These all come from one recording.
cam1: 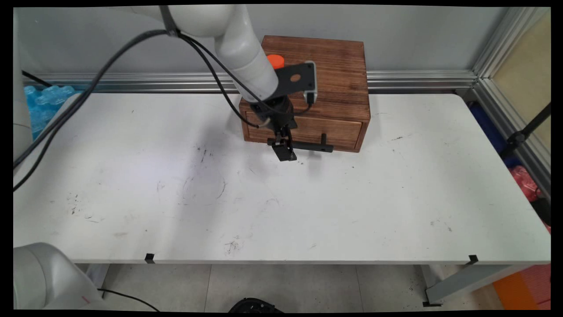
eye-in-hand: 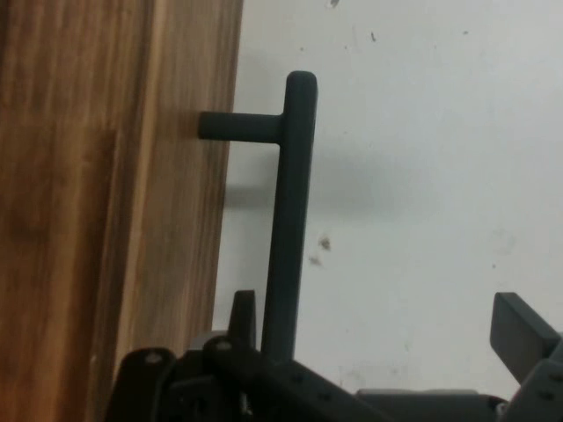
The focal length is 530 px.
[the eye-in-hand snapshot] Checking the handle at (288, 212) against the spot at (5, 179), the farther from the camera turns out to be the handle at (288, 212).
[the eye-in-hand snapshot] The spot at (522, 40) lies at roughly 30.7cm from the camera.
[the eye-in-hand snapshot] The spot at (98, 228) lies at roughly 18.9cm from the camera.
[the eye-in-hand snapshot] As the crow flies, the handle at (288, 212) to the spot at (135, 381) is 14.2cm.
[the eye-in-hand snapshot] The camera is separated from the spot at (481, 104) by 30.8cm.
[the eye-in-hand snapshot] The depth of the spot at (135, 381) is 11.0cm.
